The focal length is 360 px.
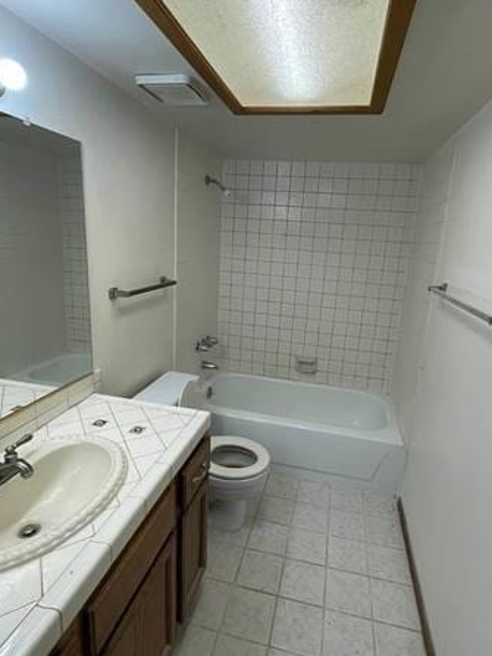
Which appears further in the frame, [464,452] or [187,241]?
[187,241]

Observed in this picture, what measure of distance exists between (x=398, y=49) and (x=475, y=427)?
1.25 meters

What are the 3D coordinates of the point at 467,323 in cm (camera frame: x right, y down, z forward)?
(88, -2, 136)

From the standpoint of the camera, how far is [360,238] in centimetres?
275

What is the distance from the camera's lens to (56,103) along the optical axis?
1267mm

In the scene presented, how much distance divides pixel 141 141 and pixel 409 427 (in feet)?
7.10

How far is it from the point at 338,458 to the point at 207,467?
1.18m

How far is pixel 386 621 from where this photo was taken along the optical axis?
1.53 meters

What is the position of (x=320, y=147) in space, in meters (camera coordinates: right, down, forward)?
(0.49, -1.17, 2.25)

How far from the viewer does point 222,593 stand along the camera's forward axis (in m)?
1.65

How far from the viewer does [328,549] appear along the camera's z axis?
190cm

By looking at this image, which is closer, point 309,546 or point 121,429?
point 121,429

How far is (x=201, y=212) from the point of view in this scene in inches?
100

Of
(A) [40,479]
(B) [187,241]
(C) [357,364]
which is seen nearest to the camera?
(A) [40,479]

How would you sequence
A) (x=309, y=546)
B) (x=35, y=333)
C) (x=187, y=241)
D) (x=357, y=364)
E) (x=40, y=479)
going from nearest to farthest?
(x=40, y=479) → (x=35, y=333) → (x=309, y=546) → (x=187, y=241) → (x=357, y=364)

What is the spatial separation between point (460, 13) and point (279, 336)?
2.42 metres

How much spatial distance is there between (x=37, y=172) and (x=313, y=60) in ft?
3.50

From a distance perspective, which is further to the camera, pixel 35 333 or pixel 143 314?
pixel 143 314

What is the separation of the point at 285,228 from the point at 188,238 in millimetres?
889

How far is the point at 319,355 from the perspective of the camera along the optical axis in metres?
3.04

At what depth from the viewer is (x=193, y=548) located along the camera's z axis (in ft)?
4.69

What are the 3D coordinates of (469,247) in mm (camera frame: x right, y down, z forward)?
(938, -341, 1436)

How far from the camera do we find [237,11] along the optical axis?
41.1 inches
